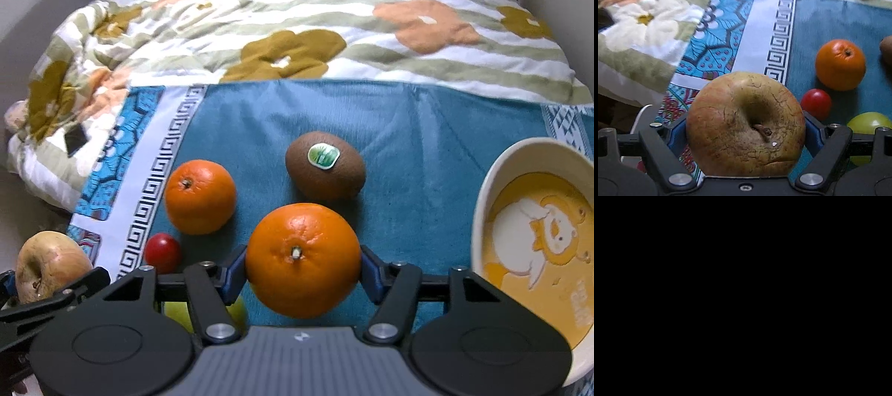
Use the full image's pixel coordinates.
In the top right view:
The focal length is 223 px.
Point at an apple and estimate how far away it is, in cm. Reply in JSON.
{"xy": [745, 123], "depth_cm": 10.3}
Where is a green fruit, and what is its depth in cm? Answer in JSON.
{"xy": [870, 123], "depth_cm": 16.6}
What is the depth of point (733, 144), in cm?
9.7
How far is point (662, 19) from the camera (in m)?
0.604
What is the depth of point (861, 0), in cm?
61.8
